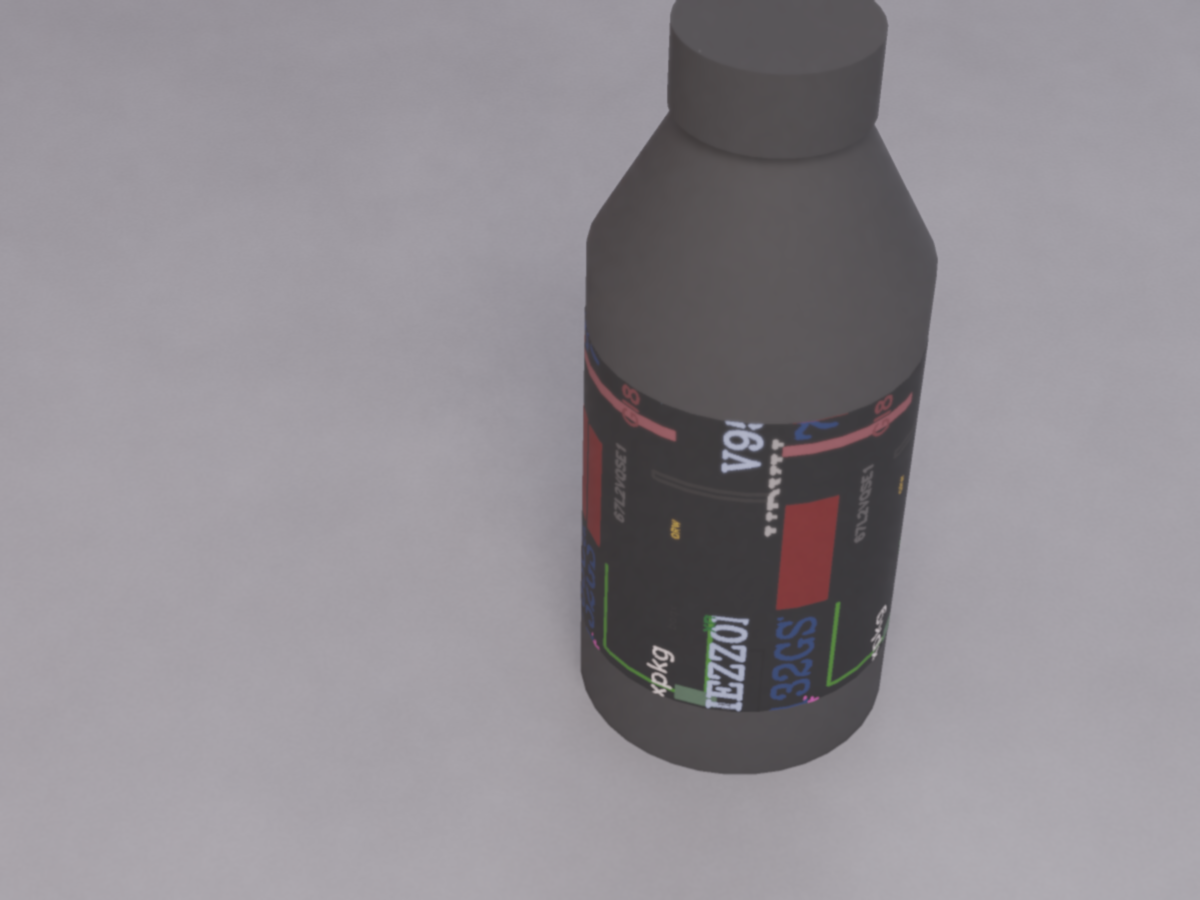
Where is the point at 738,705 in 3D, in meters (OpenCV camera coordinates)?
(0.022, 0.041, 0.348)

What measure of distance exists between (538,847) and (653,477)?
0.065 m

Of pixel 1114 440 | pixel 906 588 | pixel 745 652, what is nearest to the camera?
pixel 745 652

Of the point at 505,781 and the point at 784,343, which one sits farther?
the point at 505,781

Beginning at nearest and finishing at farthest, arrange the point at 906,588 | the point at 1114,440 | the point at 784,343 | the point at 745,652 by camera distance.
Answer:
the point at 784,343
the point at 745,652
the point at 906,588
the point at 1114,440

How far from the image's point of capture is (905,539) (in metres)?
0.404

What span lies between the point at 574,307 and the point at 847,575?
140 mm

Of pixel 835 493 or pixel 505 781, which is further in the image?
pixel 505 781

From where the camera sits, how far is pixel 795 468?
31.7cm

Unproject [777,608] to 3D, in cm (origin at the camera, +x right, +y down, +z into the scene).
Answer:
(2.7, 2.4, 33.5)

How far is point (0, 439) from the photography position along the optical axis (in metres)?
0.422

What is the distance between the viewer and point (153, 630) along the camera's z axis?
0.382 meters

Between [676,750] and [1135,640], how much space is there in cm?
8.8

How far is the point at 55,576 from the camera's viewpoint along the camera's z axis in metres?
0.393

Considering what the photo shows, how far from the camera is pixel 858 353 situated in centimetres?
30.7

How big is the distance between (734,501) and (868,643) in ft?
0.153

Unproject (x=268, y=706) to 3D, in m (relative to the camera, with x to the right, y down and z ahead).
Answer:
(-0.056, 0.043, 0.369)

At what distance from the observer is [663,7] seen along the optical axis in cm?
56.2

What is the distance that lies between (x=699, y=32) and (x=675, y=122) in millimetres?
15

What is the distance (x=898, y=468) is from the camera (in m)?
0.332

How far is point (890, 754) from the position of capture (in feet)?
1.189

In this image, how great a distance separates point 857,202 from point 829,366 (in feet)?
0.076
